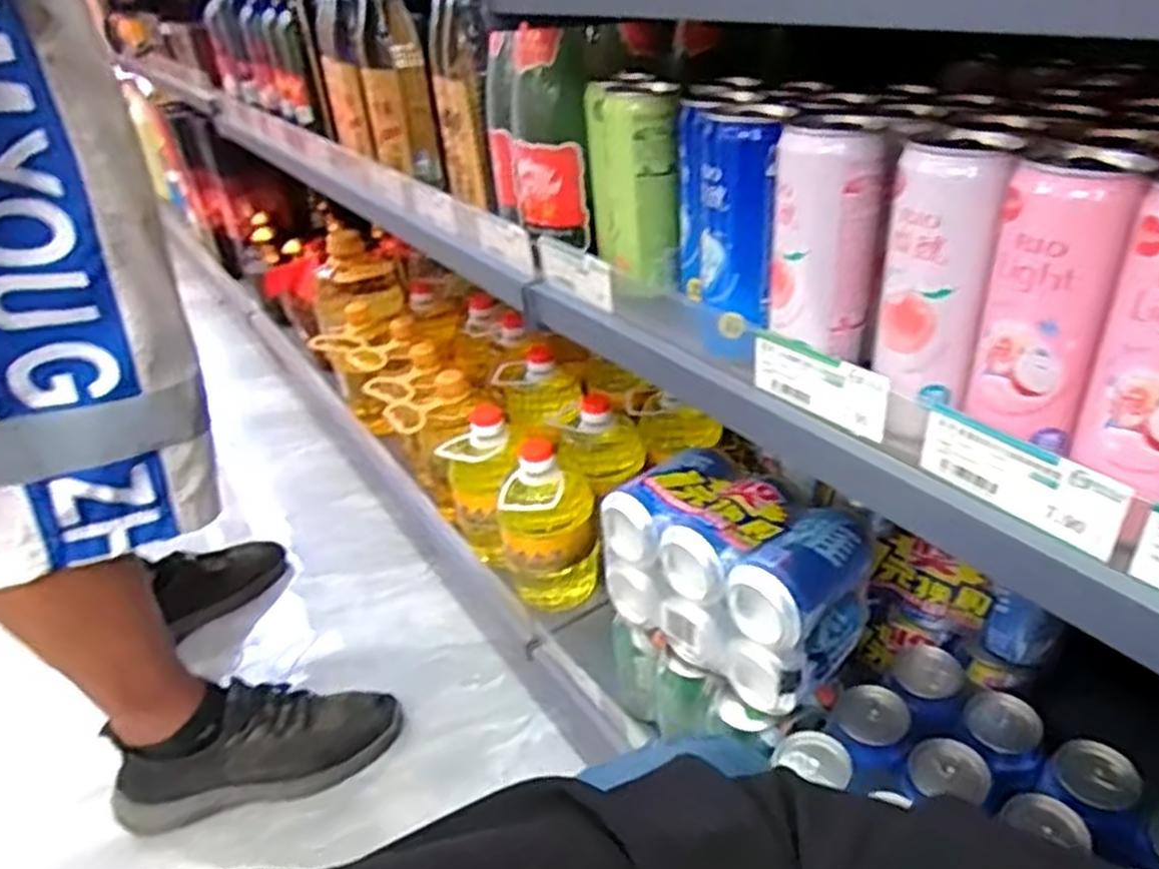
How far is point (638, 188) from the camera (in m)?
0.54
